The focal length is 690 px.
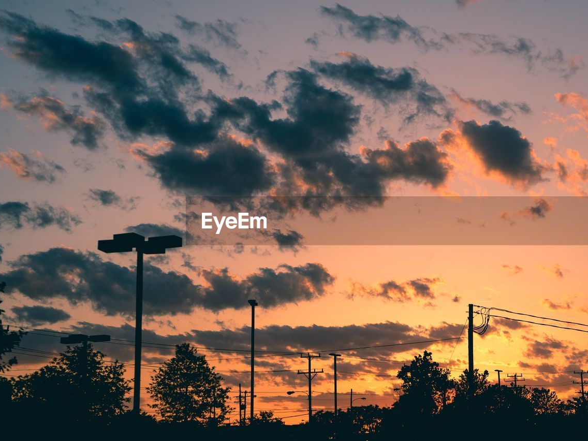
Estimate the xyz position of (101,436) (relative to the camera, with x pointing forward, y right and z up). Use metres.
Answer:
(37.62, -10.49, -11.75)

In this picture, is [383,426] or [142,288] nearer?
[142,288]

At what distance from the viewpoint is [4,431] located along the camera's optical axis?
3008cm

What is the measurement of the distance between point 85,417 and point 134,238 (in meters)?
24.1

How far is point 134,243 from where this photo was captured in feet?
75.0

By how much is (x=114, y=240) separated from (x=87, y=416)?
84.7 ft

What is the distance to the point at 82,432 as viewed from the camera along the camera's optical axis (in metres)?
35.2

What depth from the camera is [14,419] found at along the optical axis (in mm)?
31310

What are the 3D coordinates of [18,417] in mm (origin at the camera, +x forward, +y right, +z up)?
(31965, -12759, -9141)

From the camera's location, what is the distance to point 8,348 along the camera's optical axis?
31.2 meters

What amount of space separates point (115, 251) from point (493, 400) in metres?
27.9

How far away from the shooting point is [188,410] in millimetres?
79352

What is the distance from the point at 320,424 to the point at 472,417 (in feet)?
121

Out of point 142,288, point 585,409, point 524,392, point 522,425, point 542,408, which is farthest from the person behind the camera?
point 542,408

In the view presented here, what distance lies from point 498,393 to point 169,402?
45440 mm

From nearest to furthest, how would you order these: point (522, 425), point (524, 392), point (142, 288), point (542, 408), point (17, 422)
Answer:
1. point (142, 288)
2. point (17, 422)
3. point (522, 425)
4. point (524, 392)
5. point (542, 408)

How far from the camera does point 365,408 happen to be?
238 ft

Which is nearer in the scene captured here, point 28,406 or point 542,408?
point 28,406

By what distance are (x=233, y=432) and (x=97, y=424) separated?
24602mm

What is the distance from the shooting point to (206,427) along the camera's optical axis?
239 feet

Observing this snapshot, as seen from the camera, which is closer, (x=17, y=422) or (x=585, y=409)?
(x=17, y=422)

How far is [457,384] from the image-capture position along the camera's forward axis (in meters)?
53.8

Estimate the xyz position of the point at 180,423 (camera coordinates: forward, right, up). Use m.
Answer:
(74.29, -12.13, -21.74)
